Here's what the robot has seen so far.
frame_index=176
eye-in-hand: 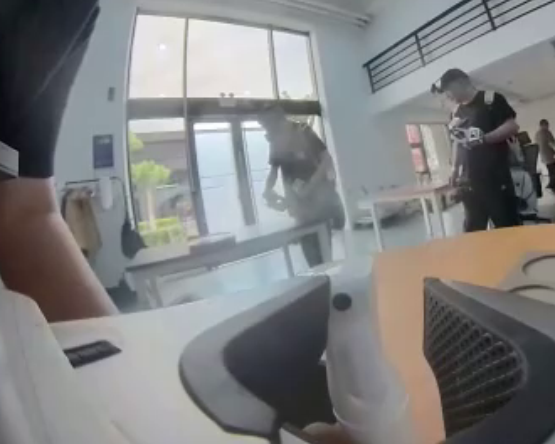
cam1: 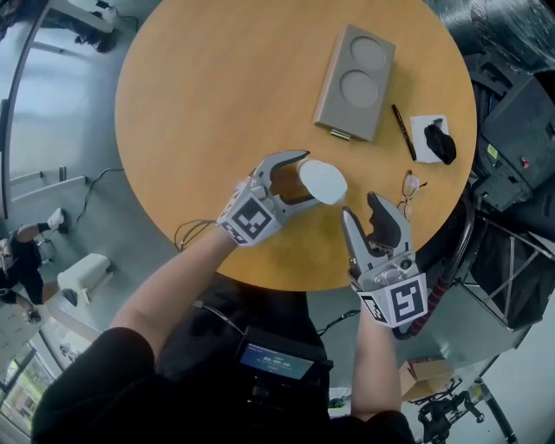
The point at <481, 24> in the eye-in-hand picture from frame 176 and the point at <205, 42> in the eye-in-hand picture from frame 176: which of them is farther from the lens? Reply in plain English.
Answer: The point at <205, 42> in the eye-in-hand picture from frame 176 is further.
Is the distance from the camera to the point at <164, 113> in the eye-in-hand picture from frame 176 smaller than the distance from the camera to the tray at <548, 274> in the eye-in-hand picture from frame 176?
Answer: No
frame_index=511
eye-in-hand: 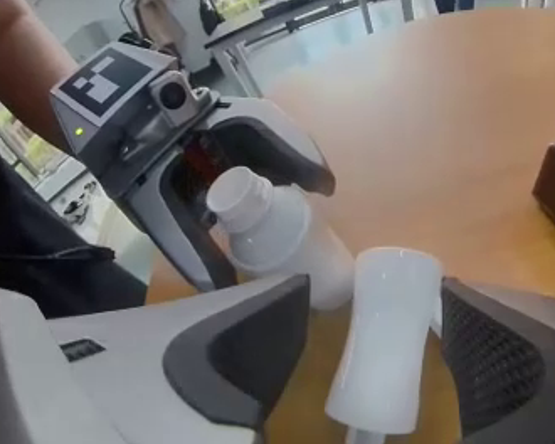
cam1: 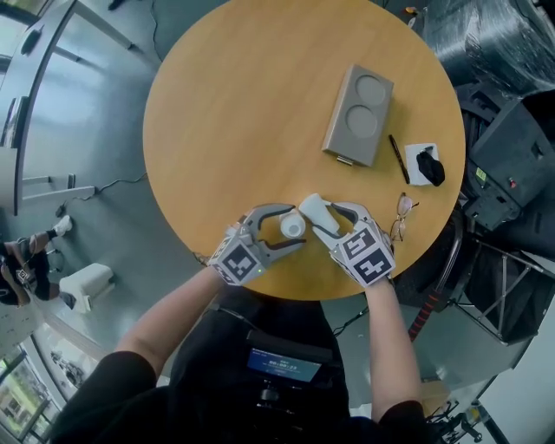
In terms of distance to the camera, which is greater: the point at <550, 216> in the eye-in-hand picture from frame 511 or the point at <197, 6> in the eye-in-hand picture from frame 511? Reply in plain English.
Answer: That's the point at <197, 6> in the eye-in-hand picture from frame 511.
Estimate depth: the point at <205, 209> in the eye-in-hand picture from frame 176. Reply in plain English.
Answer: That's 5.59 meters.
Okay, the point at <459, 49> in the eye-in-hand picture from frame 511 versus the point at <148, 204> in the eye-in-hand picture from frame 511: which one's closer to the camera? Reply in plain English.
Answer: Looks like the point at <148, 204> in the eye-in-hand picture from frame 511.
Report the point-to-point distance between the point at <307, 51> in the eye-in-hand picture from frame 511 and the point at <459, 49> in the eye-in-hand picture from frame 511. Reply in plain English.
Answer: Straight line: 3.85 meters.
